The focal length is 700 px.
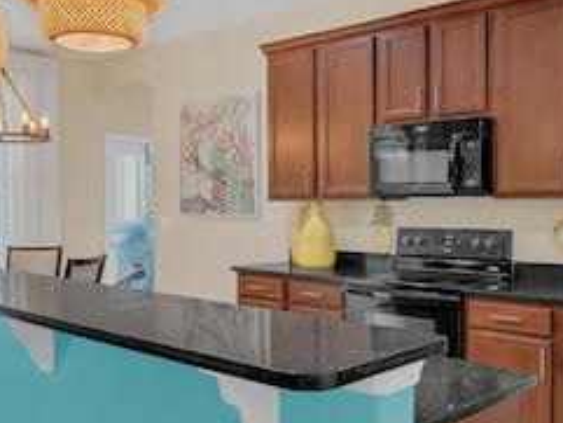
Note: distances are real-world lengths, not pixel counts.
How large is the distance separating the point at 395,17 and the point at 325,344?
3.07 m

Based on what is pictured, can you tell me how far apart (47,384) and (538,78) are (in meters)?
2.72

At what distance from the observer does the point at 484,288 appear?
356 centimetres

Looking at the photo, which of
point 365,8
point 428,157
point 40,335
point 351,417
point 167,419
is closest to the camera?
point 351,417

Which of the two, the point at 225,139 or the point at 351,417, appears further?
the point at 225,139

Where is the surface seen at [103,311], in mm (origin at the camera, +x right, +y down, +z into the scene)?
(-447, 254, 1766)

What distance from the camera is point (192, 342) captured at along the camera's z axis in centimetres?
139

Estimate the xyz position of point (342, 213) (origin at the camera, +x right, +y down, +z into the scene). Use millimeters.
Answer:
(423, 17, 4791)

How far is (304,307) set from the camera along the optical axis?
428cm

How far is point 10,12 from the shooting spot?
17.1ft

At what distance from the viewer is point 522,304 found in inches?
129

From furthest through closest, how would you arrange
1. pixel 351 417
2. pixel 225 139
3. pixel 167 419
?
pixel 225 139
pixel 167 419
pixel 351 417

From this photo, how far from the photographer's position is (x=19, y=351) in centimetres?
218

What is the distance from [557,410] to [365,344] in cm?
228

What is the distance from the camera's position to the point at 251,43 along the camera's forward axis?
5.36 m

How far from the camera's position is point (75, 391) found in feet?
6.44

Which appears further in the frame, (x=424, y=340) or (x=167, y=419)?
(x=167, y=419)

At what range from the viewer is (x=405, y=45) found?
4.04 metres

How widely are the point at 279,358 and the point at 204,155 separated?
4547mm

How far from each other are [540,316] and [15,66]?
5.12 metres

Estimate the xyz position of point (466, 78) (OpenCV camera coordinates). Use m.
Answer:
(1.01, -0.72, 3.77)

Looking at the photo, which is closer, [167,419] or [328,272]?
[167,419]

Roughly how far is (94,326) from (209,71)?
14.3ft
